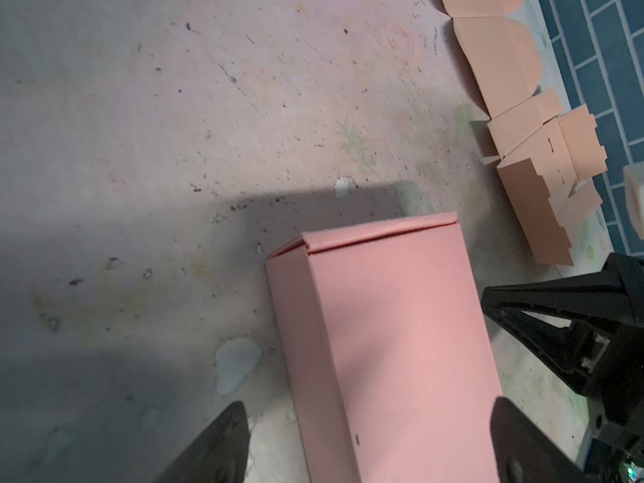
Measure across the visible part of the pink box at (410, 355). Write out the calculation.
Actual size ≈ 10.7 cm
Edges: (290, 380), (488, 339)
Apparent size = √((488 - 290)² + (380 - 339)²) = 202 px
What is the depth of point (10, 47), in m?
0.104
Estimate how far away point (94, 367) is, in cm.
10.2
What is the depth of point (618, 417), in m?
0.166
